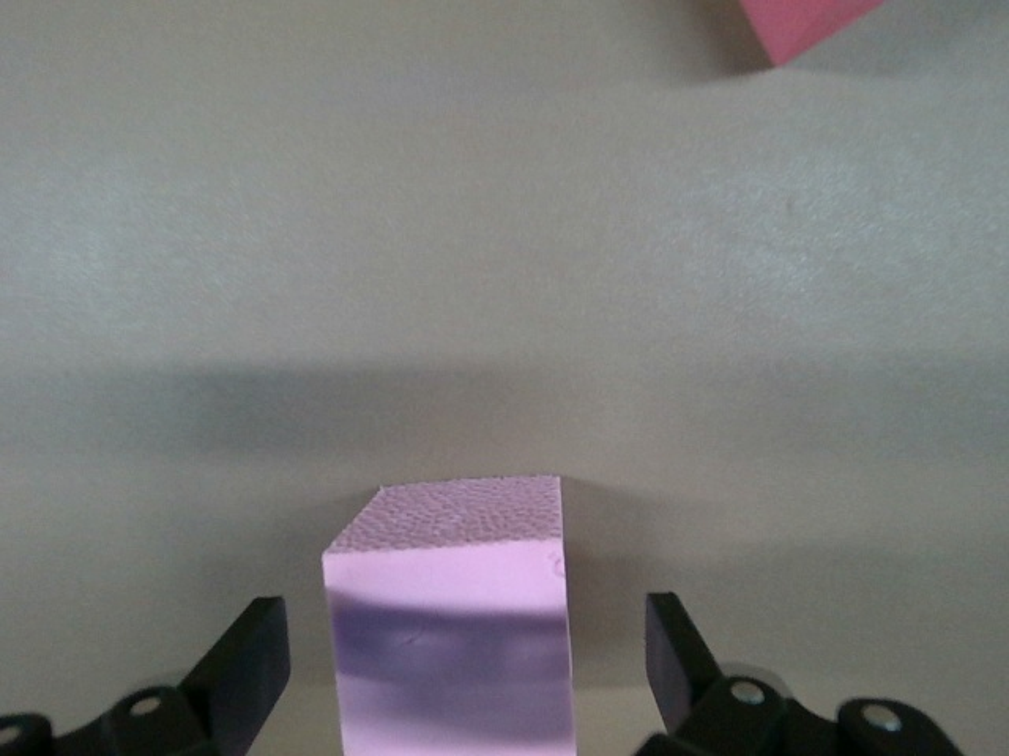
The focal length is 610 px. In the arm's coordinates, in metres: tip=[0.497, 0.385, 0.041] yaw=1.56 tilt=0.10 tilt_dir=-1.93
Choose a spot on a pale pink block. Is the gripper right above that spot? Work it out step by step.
Pale pink block: at (450, 585)
Spot straight below the gripper: (468, 602)
Offset right in the picture ≈ 0.001 m
Offset up in the picture ≈ 0.016 m
Picture right, in the arm's axes = (cos(yaw), sin(yaw)) = (cos(1.56), sin(1.56)) = (0.011, 1.000)
Picture up, in the arm's axes = (-sin(yaw), cos(yaw)) = (-1.000, 0.011)
Move = offset right × picture right + offset up × picture up = 0.001 × (0.011, 1.000) + 0.016 × (-1.000, 0.011) = (-0.016, 0.001) m
New position = tip + move = (0.497, 0.385) + (-0.016, 0.001) = (0.481, 0.386) m
Distance to move = √((-0.016)² + 0.001²) = 0.016 m
Lined up (within 0.02 m)? 0.016 < 0.02, so yes
